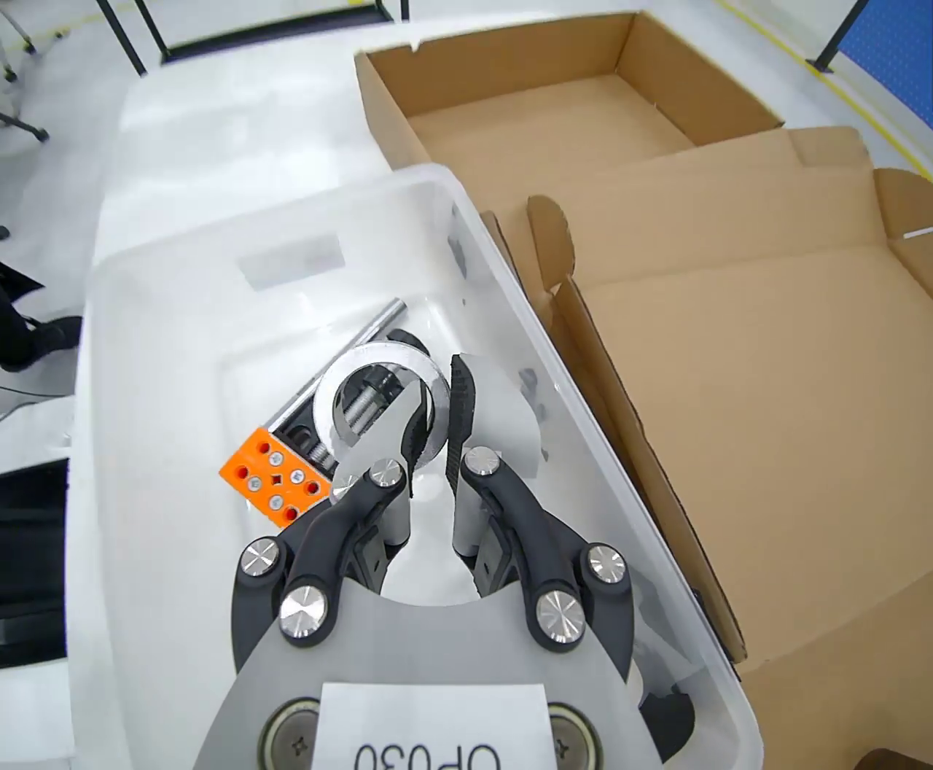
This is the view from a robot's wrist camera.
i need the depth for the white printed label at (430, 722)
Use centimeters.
4.7 cm, roughly.
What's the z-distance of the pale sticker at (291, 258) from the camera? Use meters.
0.214 m from the camera.
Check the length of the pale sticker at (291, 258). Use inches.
My estimate is 2.3 in.
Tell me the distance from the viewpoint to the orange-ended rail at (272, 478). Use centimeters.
Close to 18.1 cm.
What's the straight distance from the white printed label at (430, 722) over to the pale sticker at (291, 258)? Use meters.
0.225 m or so.
